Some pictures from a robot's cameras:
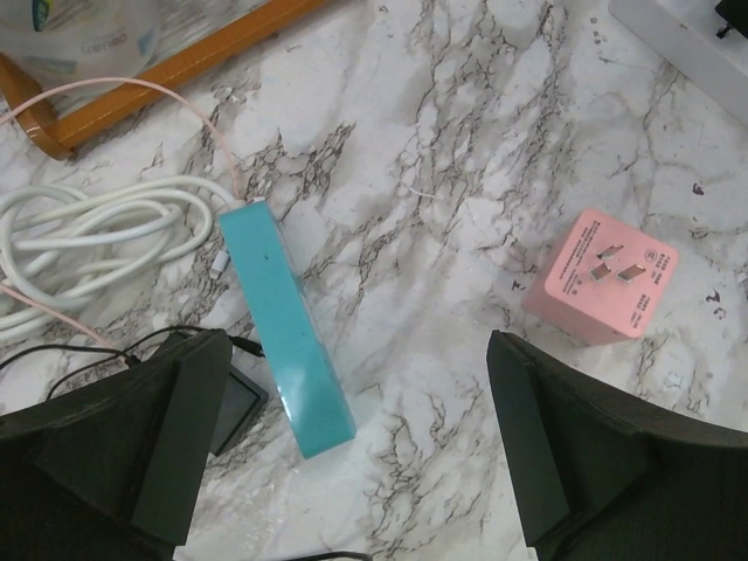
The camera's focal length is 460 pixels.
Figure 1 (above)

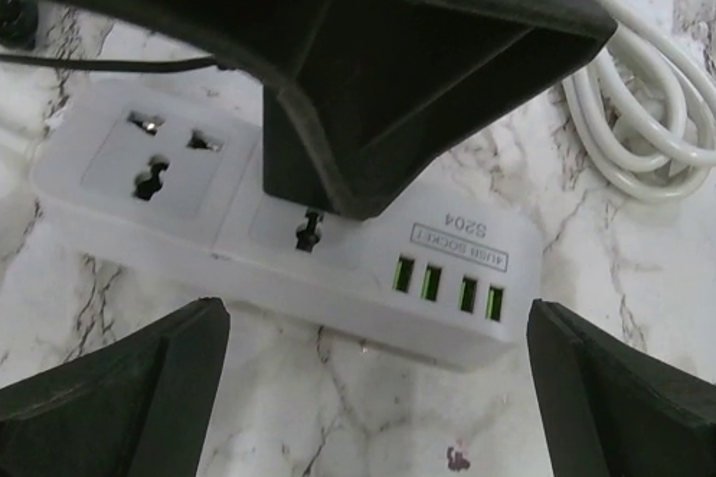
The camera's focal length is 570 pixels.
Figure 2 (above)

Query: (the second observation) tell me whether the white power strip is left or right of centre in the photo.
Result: left
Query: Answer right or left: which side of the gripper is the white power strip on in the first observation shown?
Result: right
